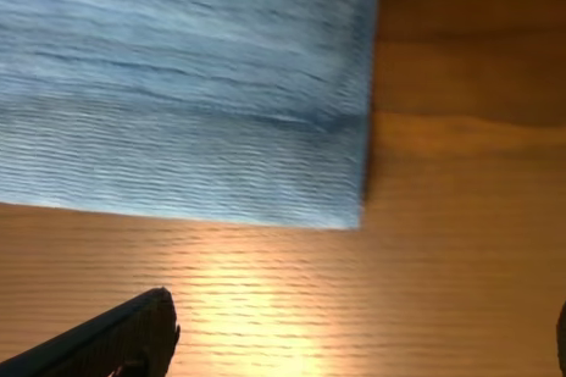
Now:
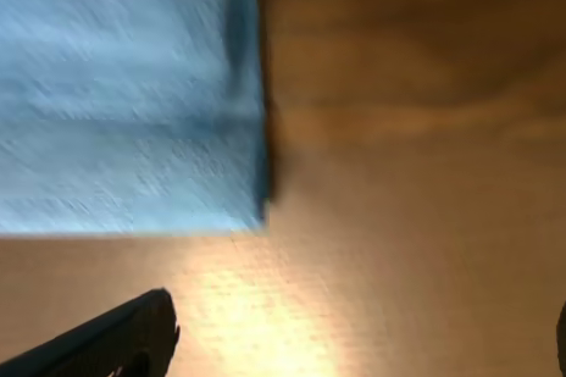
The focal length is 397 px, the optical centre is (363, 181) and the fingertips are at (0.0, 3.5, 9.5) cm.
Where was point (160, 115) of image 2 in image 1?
[271, 108]
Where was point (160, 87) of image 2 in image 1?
[274, 81]
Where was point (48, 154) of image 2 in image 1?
[157, 138]
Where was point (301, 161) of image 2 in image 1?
[396, 165]
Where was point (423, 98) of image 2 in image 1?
[520, 116]
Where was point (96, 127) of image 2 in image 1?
[207, 115]
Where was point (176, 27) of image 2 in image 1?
[308, 25]
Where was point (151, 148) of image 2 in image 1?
[260, 139]
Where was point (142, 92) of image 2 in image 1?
[256, 84]
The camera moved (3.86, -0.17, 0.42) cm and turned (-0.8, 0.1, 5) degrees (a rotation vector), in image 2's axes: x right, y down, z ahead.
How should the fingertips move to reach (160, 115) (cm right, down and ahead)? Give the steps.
Same point in image 1: (271, 108)
Lens distortion: small
With the camera's turn undone = (271, 108) rotated by (0.8, -0.1, -5) degrees = (264, 111)
Parallax in x = 264 − 160 = 104 px
Pixels from centre = 264 − 363 = -99 px
Depth = (focal length × move right − pixels from centre × move ahead) ÷ parallax = (397 × 3.86 − (-99) × 0.42) ÷ 104 = (1532.42 − (-41.58)) ÷ 104 = 1574 ÷ 104 = 15.1 cm
Right of the camera = (x − centre x) × depth ÷ focal length = (160 − 363) × 15.1 ÷ 397 = -7.7 cm
Down from the camera = (y − centre y) × depth ÷ focal length = (115 − 181) × 15.1 ÷ 397 = -2.5 cm
Offset = (right, down, depth) − fingertips = (-7.7, -2.5, 15.1) − (0.0, 3.5, 9.5) = (-7.7, -6.0, 5.6) cm
Is that point where the fingertips would close? no
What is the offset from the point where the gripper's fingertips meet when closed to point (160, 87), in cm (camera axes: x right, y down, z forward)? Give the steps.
Same point in image 1: (274, 81)
Lens distortion: small
With the camera's turn undone = (274, 81) rotated by (0.8, -0.1, -5) degrees = (264, 83)
Parallax in x = 264 − 160 = 104 px
Pixels from centre = 264 − 363 = -99 px
Depth = (focal length × move right − pixels from centre × move ahead) ÷ parallax = (397 × 3.86 − (-99) × 0.42) ÷ 104 = (1532.42 − (-41.58)) ÷ 104 = 1574 ÷ 104 = 15.1 cm
Right of the camera = (x − centre x) × depth ÷ focal length = (160 − 363) × 15.1 ÷ 397 = -7.7 cm
Down from the camera = (y − centre y) × depth ÷ focal length = (87 − 181) × 15.1 ÷ 397 = -3.6 cm
Offset = (right, down, depth) − fingertips = (-7.7, -3.6, 15.1) − (0.0, 3.5, 9.5) = (-7.7, -7.1, 5.6) cm
Is that point where the fingertips would close? no
